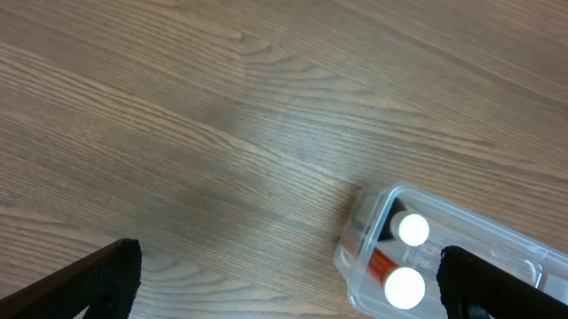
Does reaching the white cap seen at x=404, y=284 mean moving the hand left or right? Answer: Right
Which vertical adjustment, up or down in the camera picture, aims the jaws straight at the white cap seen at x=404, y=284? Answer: Down
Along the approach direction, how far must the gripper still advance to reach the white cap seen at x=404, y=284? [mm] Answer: 114 mm
